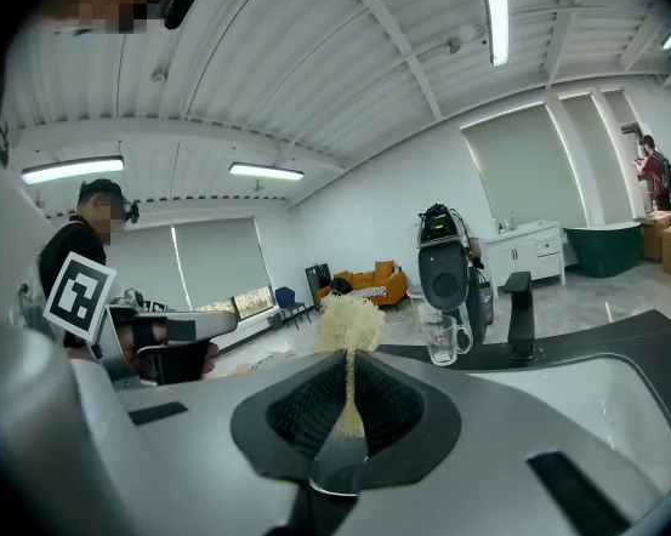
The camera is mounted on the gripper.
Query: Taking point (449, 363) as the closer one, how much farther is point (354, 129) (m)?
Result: 1.96 m.
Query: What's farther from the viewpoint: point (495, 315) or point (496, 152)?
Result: Point (496, 152).
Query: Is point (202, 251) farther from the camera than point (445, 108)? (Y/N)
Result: Y.
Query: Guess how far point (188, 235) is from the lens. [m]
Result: 2.99 m.
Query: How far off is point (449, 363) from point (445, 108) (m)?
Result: 3.26 m.
